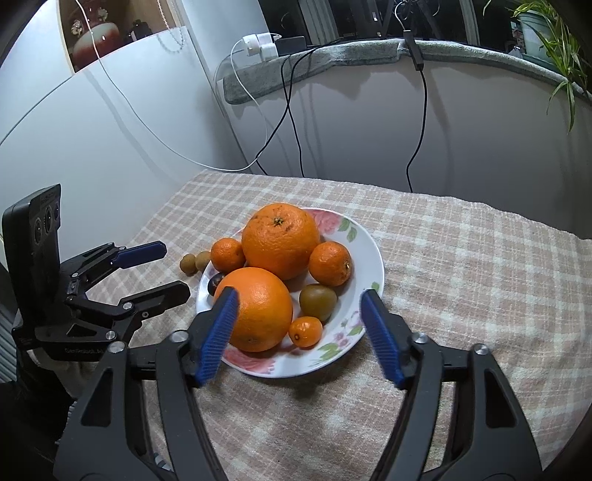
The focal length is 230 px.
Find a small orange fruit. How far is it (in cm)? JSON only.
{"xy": [329, 266], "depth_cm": 18.3}
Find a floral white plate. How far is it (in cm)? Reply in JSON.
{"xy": [344, 328], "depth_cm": 16.1}
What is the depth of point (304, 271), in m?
0.23
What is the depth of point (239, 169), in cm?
64.9
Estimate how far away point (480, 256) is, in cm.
18.1
